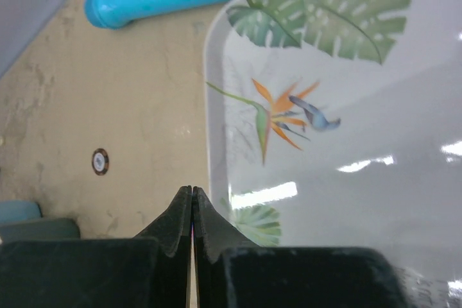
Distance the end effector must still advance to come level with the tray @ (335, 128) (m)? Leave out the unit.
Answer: 0.07
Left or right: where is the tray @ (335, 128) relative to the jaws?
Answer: right
